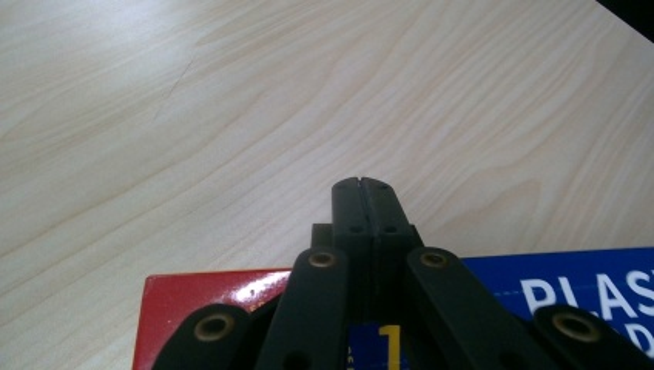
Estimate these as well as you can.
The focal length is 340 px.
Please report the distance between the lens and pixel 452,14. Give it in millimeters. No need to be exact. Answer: 233 mm.
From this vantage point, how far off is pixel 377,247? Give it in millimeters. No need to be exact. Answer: 80 mm.
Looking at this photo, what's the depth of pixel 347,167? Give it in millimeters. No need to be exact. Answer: 172 mm.
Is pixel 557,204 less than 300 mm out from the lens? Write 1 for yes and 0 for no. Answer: 1
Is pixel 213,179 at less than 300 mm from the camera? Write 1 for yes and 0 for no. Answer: 1
